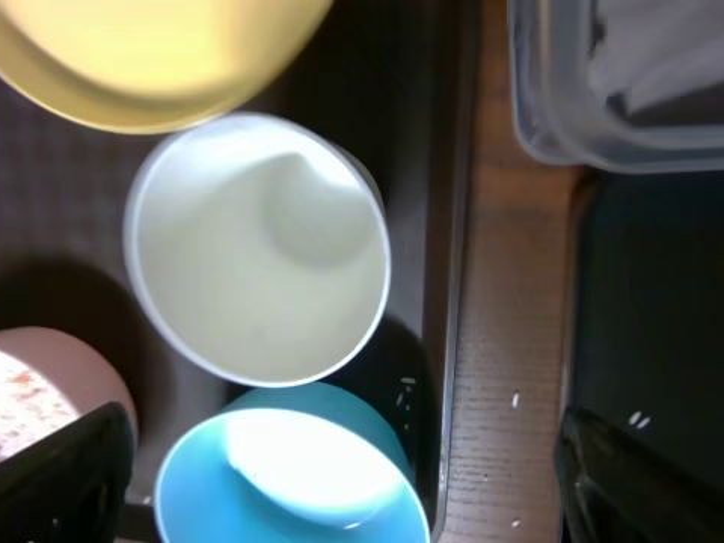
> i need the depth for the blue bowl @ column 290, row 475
About 25.2 cm.
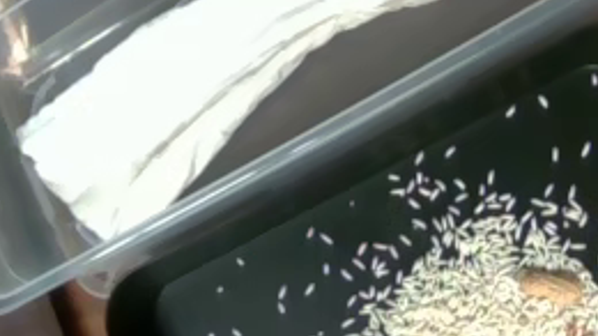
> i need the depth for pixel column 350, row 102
About 36.0 cm.
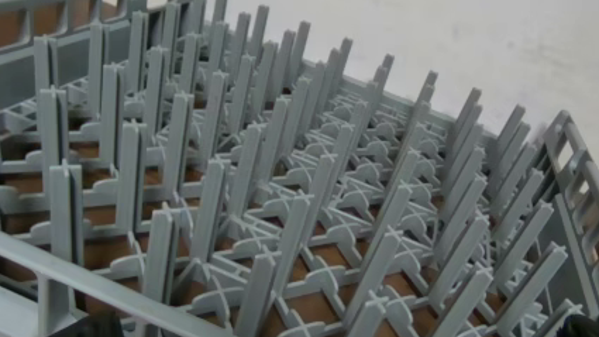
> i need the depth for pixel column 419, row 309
About 32.0 cm.
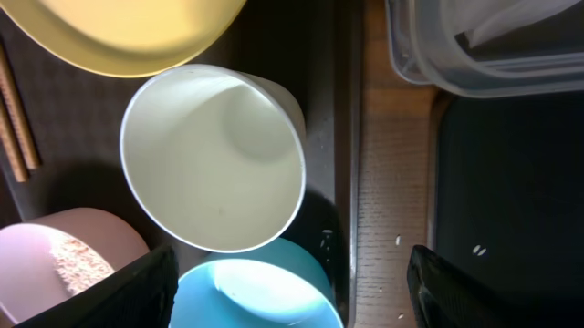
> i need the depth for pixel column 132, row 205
About 23.0 cm.
